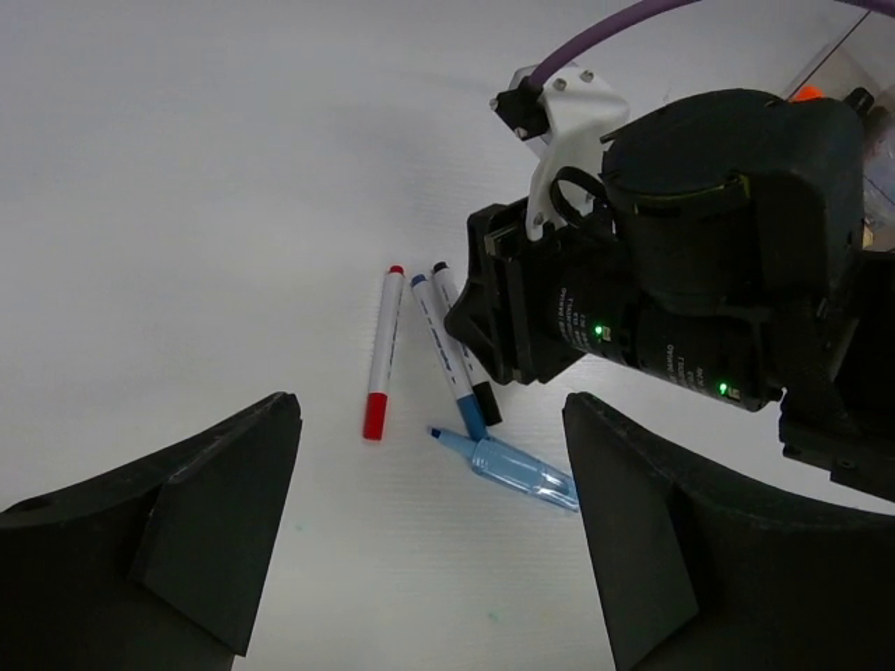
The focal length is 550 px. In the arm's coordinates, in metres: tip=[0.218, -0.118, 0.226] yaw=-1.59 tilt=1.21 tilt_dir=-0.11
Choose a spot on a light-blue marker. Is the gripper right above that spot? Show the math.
Light-blue marker: at (495, 460)
Where the gripper would land: (363, 470)
Error right in the image: about 0.086 m
Error up in the image: about 0.007 m
Image right, in the arm's axes = (cos(yaw), sin(yaw)) = (cos(-1.59), sin(-1.59)) = (-0.019, -1.000)
Image up, in the arm's axes = (-sin(yaw), cos(yaw)) = (1.000, -0.019)
Move = error right * image right + error up * image up = 0.086 * (-0.019, -1.000) + 0.007 * (1.000, -0.019) = (0.005, -0.086) m
Target = tip + move = (0.218, -0.118) + (0.005, -0.086) = (0.223, -0.204) m
Distance to move = sqrt(0.005^2 + (-0.086)^2) = 0.086 m
Lined up (within 0.02 m)? 0.086 >= 0.02, so no
